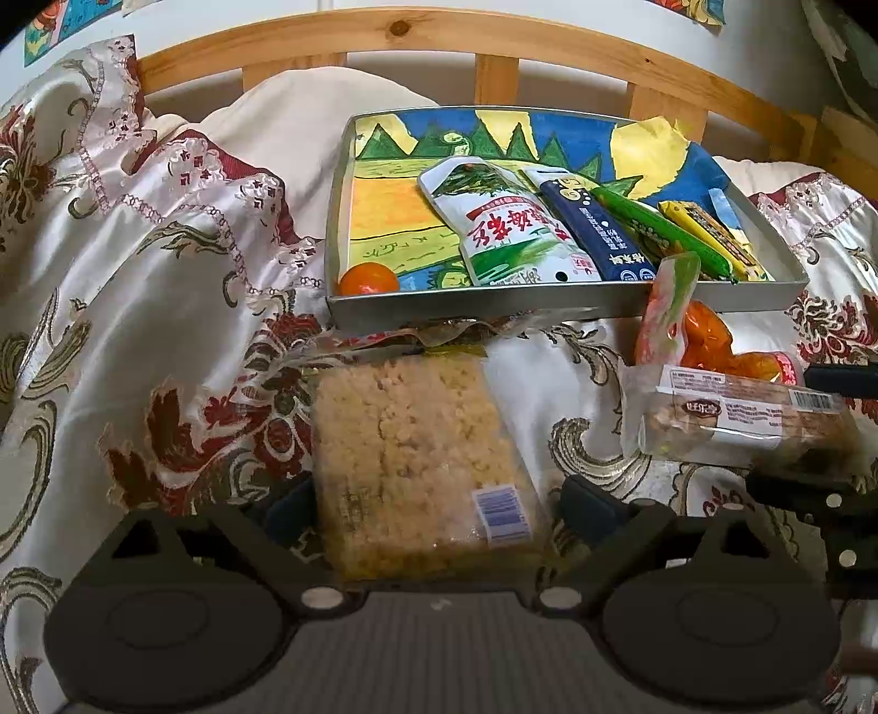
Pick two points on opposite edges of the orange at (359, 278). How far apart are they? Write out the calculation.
True size ≈ 3.0 cm
Opposite edges: (340, 280), (395, 276)
Size in the image = √((395 - 340)² + (280 - 276)²) = 55 px
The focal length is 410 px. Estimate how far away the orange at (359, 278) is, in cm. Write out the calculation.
Depth = focal length × true size / size in the image = 410 × 3.0 / 55 = 22.4 cm
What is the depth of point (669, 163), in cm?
33.3
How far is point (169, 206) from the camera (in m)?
0.207
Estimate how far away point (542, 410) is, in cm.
18.3
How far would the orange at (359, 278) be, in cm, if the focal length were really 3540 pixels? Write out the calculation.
Depth = focal length × true size / size in the image = 3540 × 3.0 / 55 = 193.1 cm
